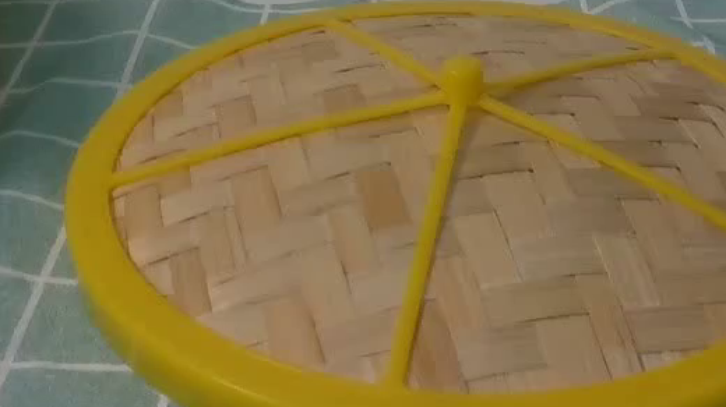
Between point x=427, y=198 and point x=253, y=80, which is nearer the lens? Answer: Point x=427, y=198.
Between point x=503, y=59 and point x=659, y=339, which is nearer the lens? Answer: Point x=659, y=339.
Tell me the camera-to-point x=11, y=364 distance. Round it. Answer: Around 0.37 meters.
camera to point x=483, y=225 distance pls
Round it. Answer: Around 0.37 meters.
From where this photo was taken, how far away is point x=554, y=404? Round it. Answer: Around 0.32 meters.
